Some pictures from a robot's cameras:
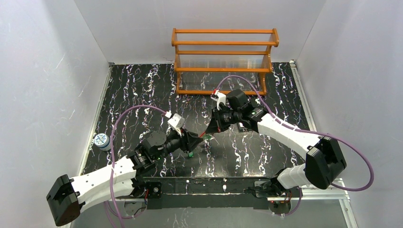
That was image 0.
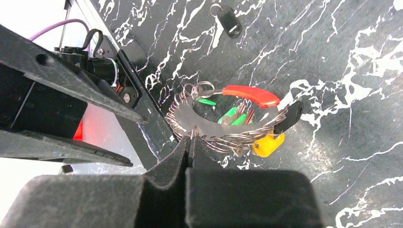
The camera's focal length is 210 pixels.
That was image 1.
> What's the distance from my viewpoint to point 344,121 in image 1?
roughly 0.212 metres
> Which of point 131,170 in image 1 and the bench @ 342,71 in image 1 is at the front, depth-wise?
the bench @ 342,71 in image 1
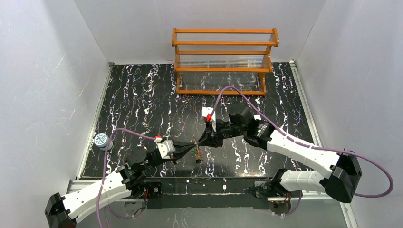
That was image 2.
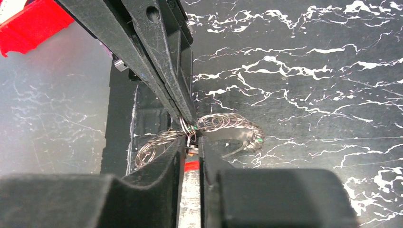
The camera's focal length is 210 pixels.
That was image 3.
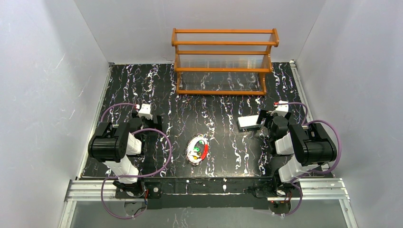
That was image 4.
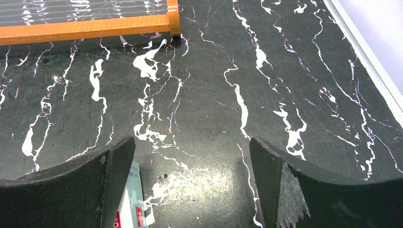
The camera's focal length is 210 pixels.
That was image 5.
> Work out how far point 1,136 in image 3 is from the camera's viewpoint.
roughly 0.423 metres
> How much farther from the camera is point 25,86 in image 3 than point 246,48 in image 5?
0.219 metres
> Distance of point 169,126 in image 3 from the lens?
roughly 0.371 metres
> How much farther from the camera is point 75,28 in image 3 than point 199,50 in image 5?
0.251 metres
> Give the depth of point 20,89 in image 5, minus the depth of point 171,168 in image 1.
0.121 metres
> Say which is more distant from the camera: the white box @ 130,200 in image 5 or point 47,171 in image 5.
the white box @ 130,200 in image 5
